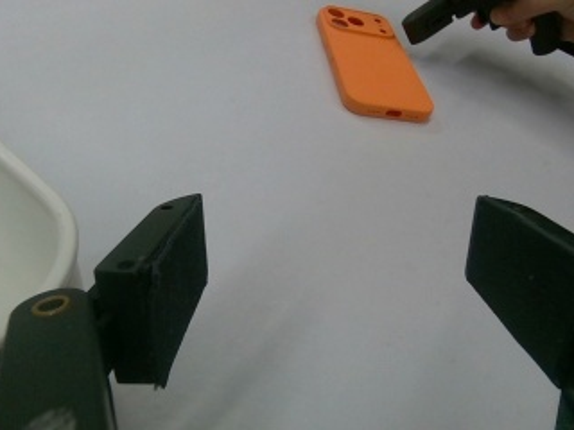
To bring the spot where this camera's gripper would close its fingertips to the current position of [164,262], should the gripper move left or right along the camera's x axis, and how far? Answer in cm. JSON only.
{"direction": "left", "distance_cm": 3.6}

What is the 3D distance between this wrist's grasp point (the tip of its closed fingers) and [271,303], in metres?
0.085

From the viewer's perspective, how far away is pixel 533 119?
1.147ft

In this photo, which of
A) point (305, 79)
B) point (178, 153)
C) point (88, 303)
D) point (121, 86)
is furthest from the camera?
point (305, 79)

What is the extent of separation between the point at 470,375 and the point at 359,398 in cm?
6.0

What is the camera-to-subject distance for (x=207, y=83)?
0.277 m

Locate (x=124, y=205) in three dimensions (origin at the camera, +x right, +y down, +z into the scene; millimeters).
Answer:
(-82, -5, 199)

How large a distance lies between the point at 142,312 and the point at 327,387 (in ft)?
0.398

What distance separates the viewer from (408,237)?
229mm

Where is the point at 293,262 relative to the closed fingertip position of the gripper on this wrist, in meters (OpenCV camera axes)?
(-0.010, 0.022, 0.089)

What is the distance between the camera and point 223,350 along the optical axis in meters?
0.165

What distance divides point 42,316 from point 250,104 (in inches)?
9.11

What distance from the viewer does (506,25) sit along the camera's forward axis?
33.1 centimetres

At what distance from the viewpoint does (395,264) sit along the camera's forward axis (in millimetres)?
215

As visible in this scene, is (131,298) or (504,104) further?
(504,104)

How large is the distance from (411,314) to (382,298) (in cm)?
1.7

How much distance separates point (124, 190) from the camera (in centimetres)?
20.4

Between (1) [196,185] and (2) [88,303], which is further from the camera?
(1) [196,185]

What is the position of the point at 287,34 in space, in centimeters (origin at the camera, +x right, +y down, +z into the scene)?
(0.1, -16.0, 34.4)

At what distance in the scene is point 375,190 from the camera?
0.812 feet

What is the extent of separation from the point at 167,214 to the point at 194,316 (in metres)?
0.097

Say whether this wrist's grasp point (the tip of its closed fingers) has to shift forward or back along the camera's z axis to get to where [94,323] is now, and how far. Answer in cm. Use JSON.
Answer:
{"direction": "back", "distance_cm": 4.9}

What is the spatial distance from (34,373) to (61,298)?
0.060 ft

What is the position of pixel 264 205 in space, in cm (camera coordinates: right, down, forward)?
(-1.2, -0.6, 22.0)

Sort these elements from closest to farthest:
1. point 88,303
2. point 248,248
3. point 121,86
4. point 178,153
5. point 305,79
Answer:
point 88,303, point 248,248, point 178,153, point 121,86, point 305,79

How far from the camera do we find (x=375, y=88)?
30.3 centimetres
